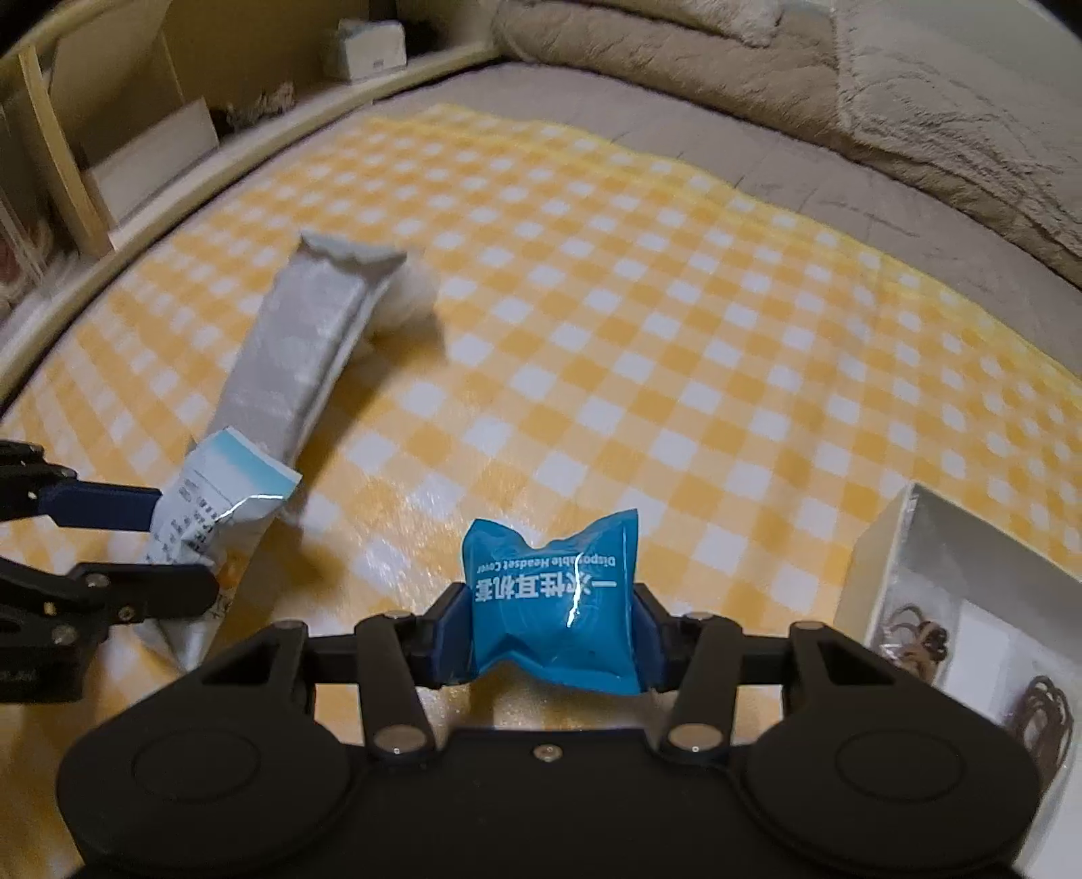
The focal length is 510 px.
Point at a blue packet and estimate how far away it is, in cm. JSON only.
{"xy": [550, 608], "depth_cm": 12.2}
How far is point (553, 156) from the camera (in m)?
0.384
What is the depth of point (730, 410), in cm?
24.5
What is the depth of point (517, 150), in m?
0.390
